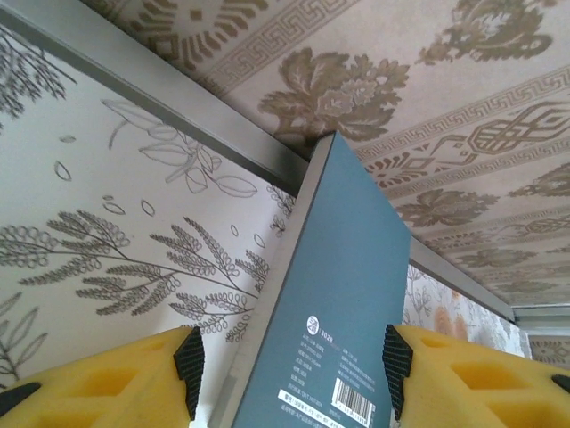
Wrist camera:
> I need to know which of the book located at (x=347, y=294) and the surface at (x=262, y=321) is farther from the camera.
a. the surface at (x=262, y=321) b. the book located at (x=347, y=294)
b
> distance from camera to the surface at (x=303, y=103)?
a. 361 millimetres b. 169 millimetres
b
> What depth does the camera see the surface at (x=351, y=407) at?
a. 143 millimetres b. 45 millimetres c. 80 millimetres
a
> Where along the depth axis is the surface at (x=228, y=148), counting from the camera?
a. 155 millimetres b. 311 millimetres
a
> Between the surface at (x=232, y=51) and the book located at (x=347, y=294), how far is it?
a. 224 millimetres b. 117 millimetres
b
